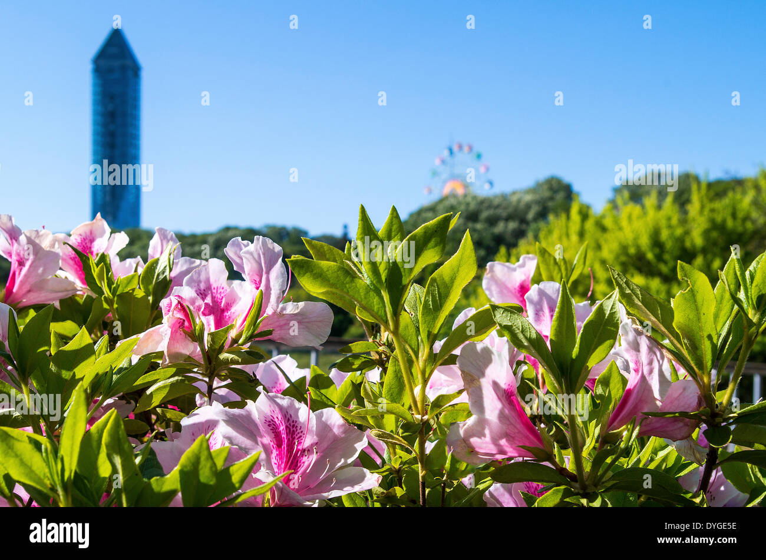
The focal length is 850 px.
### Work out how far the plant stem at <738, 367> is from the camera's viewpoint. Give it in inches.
15.8 in

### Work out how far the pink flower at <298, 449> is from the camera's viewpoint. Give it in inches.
15.0 in

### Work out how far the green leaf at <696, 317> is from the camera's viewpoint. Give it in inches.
15.6 in

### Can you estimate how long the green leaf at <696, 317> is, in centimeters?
5.3 cm

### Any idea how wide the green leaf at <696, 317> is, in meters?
0.018 m

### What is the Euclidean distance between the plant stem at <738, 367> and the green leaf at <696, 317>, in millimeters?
33 mm

